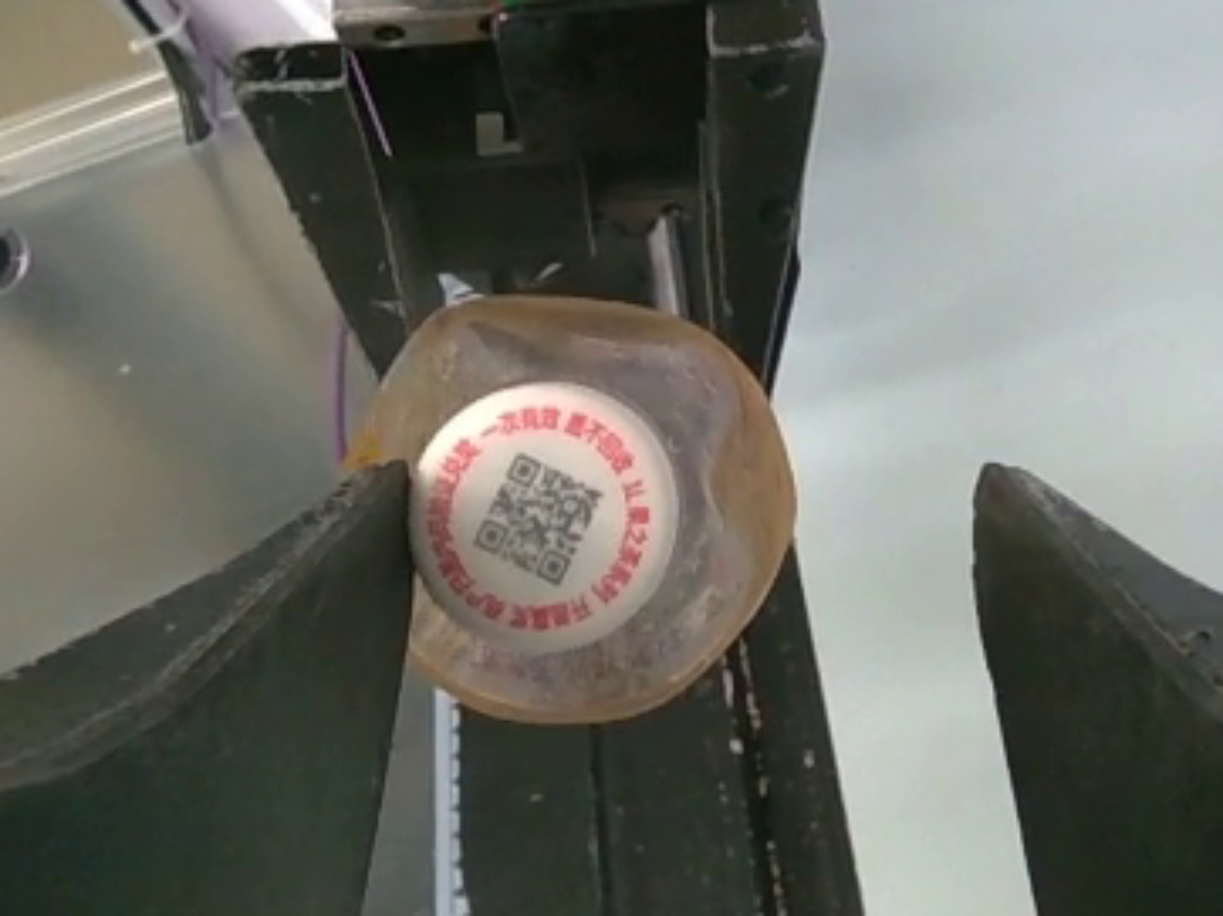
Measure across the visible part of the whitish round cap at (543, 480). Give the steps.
True size ≈ 3.0 cm
Edge pixels: (543, 383), (543, 650)
Apparent size = 650 - 383 = 267 px
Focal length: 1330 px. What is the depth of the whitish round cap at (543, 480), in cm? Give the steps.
Distance from the camera = focal length · true size / apparent size = 1330 · 3.0 / 267 = 14.9 cm
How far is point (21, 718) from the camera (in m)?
0.081
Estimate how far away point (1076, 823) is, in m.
0.109
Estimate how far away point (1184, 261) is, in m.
0.582
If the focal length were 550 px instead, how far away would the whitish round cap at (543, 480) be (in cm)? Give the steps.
Distance from the camera = focal length · true size / apparent size = 550 · 3.0 / 267 = 6.2 cm
